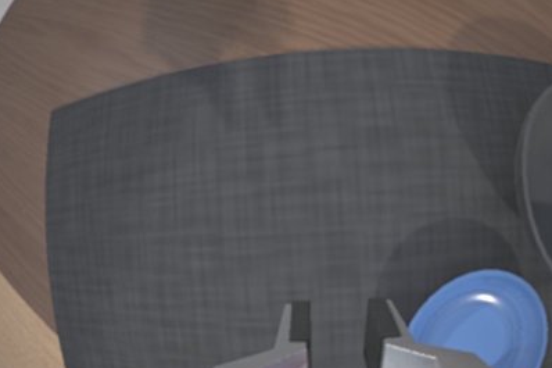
My camera shows the bowl at pixel column 488, row 324; should I move up or down in this frame to point straight at it?
down
Is the bowl at pixel column 488, row 324 left or right of the gripper, and by how much?
right 10.6 centimetres
What does the arm have to do, in the gripper's frame, to bring its fingertips to the spot at column 7, row 152?
left 30.7 centimetres; up 7.4 centimetres; forward 13.6 centimetres
